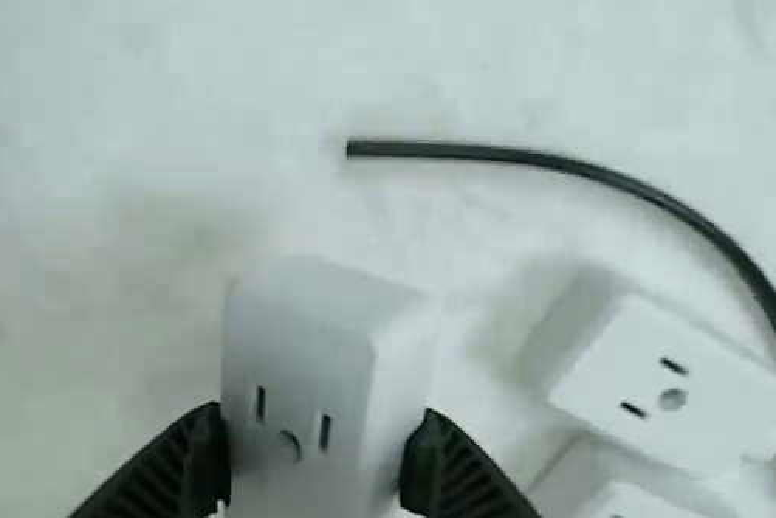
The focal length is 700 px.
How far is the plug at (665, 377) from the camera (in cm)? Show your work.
Actual span ~ 3.1 cm
Edge pixels: (627, 444), (697, 324)
Span in the image = sqrt((697 - 627)**2 + (444 - 324)**2) = 139 px
Depth = focal length * actual span / span in the image = 700 * 3.1 / 139 = 15.6 cm
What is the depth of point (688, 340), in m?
0.146
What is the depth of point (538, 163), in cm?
14.7
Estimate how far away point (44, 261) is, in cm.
16.2
